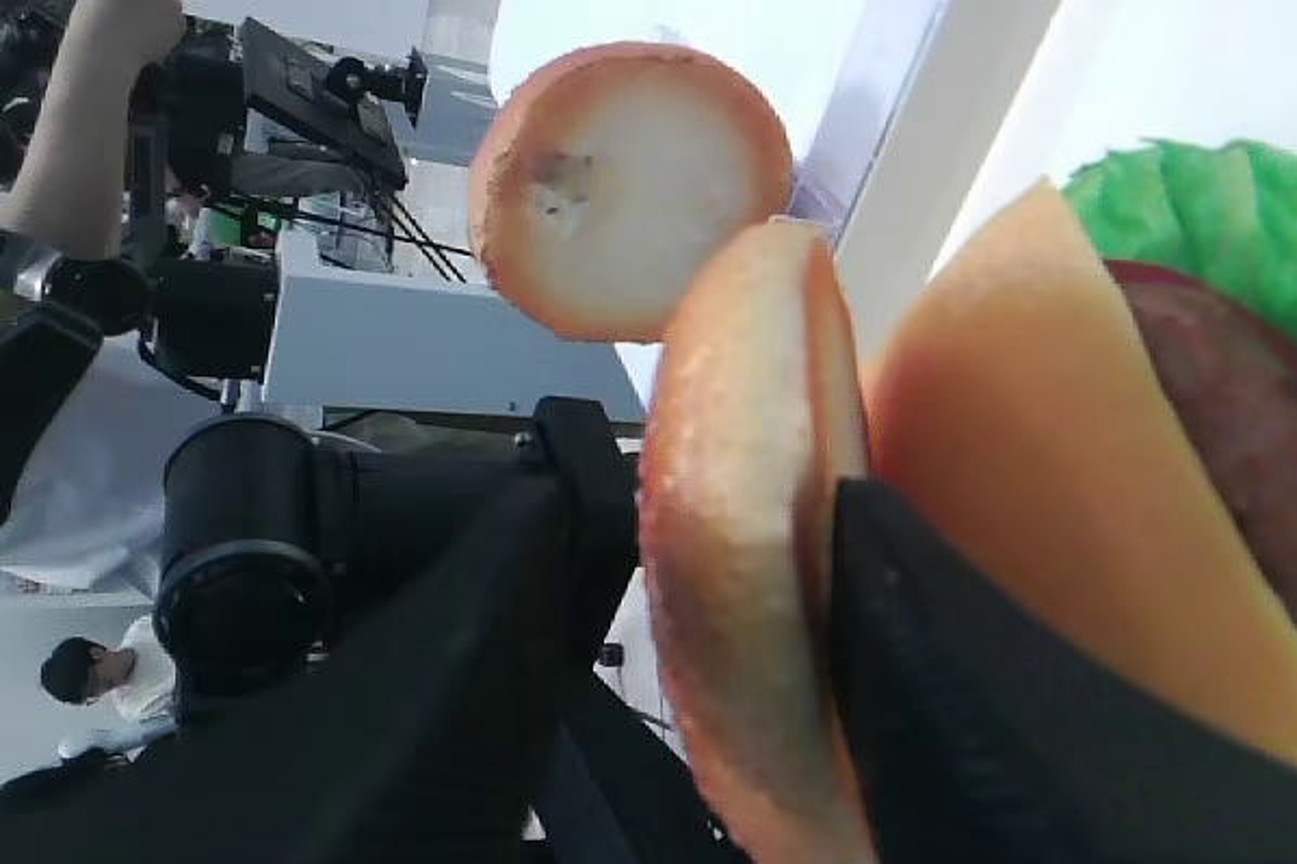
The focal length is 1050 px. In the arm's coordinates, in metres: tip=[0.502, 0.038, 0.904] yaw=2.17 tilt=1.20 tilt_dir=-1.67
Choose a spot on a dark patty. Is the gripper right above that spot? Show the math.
Dark patty: at (1259, 408)
Going straight down, the gripper lands at: (1089, 563)
Offset right in the image ≈ 0.022 m
Offset up in the image ≈ 0.020 m
Image right, in the arm's axes = (cos(yaw), sin(yaw)) = (cos(2.17), sin(2.17)) = (-0.564, 0.826)
Image up, in the arm's axes = (-sin(yaw), cos(yaw)) = (-0.826, -0.564)
Move = offset right × image right + offset up × image up = 0.022 × (-0.564, 0.826) + 0.020 × (-0.826, -0.564) = (-0.029, 0.007) m
New position = tip + move = (0.502, 0.038) + (-0.029, 0.007) = (0.473, 0.045) m
Distance to move = √((-0.029)² + 0.007²) = 0.030 m
Lined up (within 0.02 m)? 0.030 ≥ 0.02, so no
